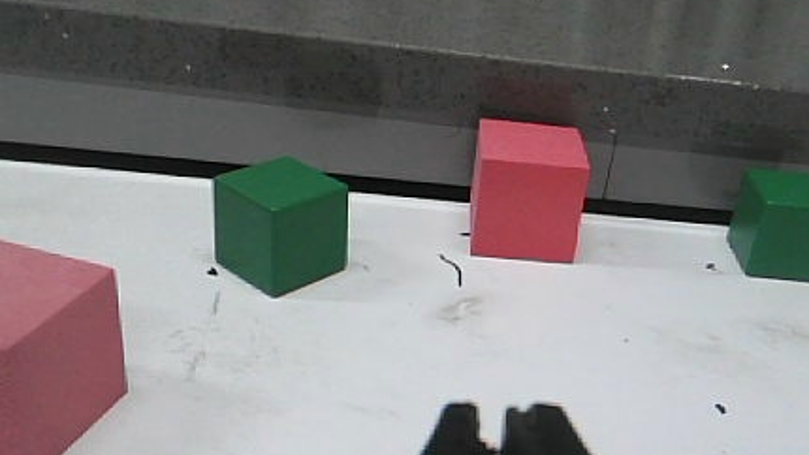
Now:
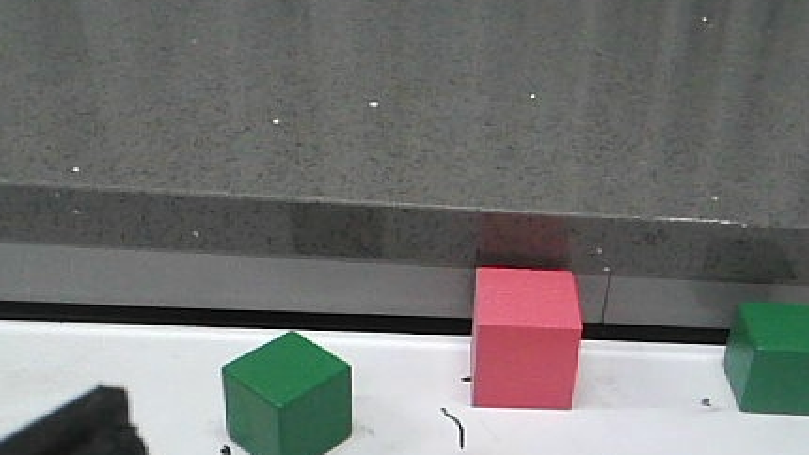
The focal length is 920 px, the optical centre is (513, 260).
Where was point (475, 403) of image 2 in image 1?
[473, 252]
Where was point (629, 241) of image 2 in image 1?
[637, 100]
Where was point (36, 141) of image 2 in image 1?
out of view
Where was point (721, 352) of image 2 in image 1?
[724, 231]
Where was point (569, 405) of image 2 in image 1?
[571, 258]
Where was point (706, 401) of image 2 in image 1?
[711, 265]
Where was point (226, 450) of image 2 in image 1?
[213, 271]
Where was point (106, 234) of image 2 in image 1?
[95, 63]
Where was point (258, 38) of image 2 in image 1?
out of view
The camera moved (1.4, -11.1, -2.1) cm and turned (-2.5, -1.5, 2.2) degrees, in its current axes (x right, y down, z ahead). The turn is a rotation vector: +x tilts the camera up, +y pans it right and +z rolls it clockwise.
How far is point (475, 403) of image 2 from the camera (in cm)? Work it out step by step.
Same point in image 1: (473, 252)
Lens distortion: small
With the camera's turn undone = (473, 252) rotated by (2.5, 1.5, -2.2) degrees = (496, 213)
Parallax in y = 213 - 403 = -190 px
Pixels from centre = 213 - 260 = -47 px
Depth = (focal length * move down - pixels from centre * move ahead) / parallax = (920 * (-11.1) - (-47) * (-2.1)) / (-190) = (-10212 - 98.7) / (-190) = -10310.7 / (-190) = 54.3 cm
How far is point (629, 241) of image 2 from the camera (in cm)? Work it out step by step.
Same point in image 1: (637, 100)
Lens distortion: small
With the camera's turn undone = (637, 100) rotated by (2.5, 1.5, -2.2) degrees = (656, 52)
Parallax in y = 52 - 241 = -189 px
Pixels from centre = 52 - 260 = -208 px
Depth = (focal length * move down - pixels from centre * move ahead) / parallax = (920 * (-11.1) - (-208) * (-2.1)) / (-189) = (-10212 - 436.8) / (-189) = -10648.8 / (-189) = 56.3 cm
